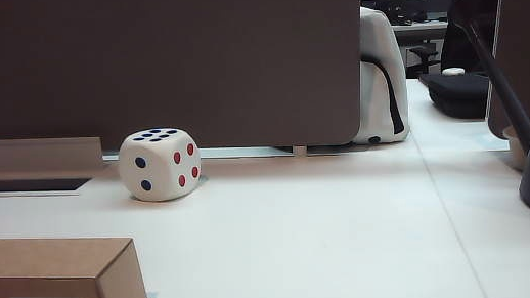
is the large die thinner than 200 millimeters across
True or false? It may not be in the frame, in which case answer 'absent'.
true

